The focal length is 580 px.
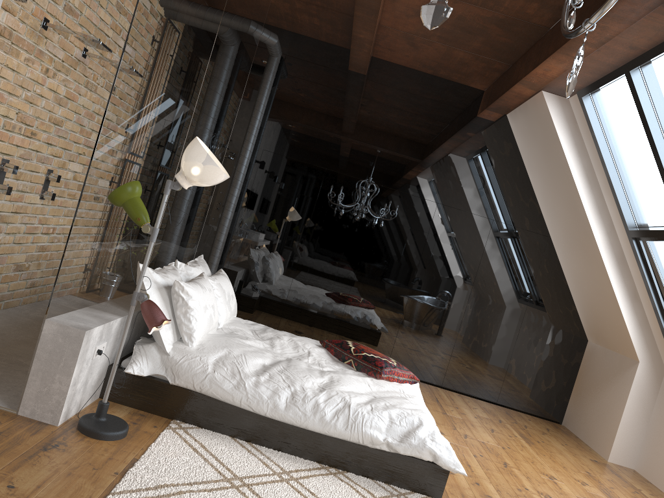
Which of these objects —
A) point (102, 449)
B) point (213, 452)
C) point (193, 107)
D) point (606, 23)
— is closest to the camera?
point (102, 449)

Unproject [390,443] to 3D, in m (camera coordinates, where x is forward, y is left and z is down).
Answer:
(3.31, -0.34, 1.12)

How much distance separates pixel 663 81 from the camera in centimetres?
410

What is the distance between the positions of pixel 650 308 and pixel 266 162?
13.7ft

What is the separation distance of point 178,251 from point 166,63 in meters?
1.97

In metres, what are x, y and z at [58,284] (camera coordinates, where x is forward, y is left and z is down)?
(2.86, 1.36, 0.18)

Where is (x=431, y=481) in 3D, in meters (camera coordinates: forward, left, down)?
(3.36, -0.58, 1.36)

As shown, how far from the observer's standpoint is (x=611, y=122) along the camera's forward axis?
4955 millimetres

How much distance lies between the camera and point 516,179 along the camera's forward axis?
21.4ft

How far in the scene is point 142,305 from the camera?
2917mm

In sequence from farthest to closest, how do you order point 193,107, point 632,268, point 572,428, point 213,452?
point 572,428 > point 632,268 > point 193,107 > point 213,452

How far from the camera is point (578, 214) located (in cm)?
562

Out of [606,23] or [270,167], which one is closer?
[606,23]

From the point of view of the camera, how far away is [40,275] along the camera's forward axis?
16.1ft

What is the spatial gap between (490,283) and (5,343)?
15.8 ft

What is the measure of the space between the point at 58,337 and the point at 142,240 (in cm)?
120

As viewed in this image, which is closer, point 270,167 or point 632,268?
point 632,268

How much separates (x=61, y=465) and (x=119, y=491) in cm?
31

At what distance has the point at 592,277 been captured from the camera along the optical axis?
229 inches

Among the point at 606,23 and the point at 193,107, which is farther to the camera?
the point at 193,107

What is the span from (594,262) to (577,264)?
421 mm

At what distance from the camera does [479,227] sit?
6534mm

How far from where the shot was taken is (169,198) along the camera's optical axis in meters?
4.26
